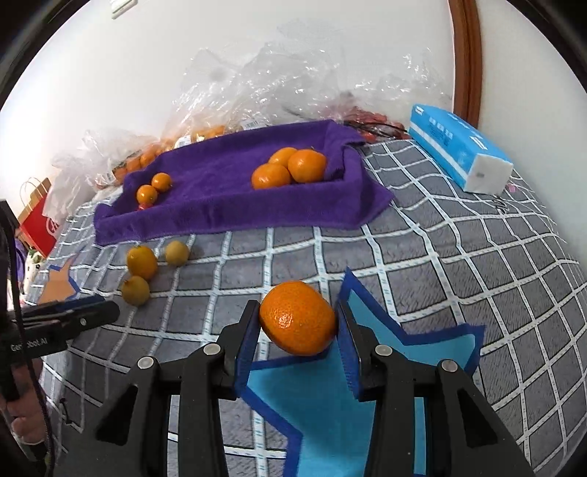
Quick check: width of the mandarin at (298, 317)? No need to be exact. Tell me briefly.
Something like 0.04 m.

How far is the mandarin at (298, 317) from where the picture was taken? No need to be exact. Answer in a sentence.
It's about 0.10 m away.

